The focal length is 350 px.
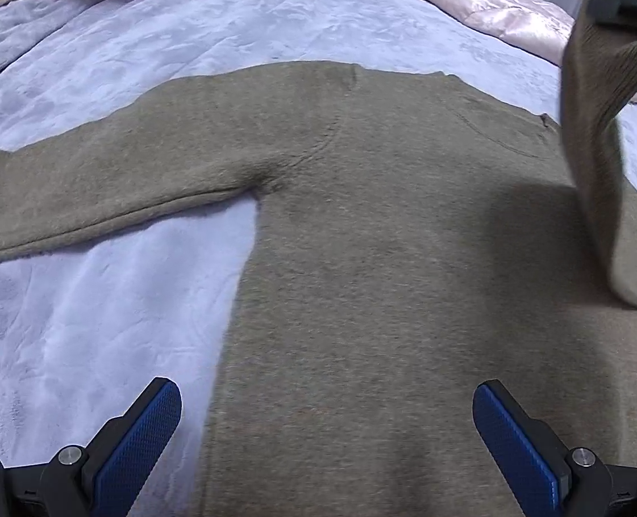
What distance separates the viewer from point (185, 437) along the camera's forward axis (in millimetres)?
131

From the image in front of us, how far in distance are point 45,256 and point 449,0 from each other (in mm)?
722

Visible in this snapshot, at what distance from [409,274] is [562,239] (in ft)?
0.491

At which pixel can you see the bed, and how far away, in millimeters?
(38, 347), 137 millimeters

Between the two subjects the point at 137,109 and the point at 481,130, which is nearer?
the point at 137,109

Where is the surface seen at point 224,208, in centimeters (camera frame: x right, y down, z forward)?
(-5.5, -3.0, 20.1)

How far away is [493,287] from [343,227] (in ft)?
0.332

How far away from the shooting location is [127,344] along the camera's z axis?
14.8 cm

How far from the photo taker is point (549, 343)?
0.599 feet

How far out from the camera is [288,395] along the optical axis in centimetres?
14.9

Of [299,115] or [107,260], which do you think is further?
[299,115]

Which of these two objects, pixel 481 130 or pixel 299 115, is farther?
pixel 481 130

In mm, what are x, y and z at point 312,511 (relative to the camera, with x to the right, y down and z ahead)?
(-3, 107, 121)

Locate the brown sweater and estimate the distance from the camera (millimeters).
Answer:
[379,245], 203 millimeters

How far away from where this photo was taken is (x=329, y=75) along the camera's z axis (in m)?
0.286

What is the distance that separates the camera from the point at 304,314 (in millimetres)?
173

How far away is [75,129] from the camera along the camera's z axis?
0.734 feet

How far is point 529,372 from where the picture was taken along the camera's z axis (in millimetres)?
171

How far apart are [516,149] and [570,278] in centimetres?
13.8
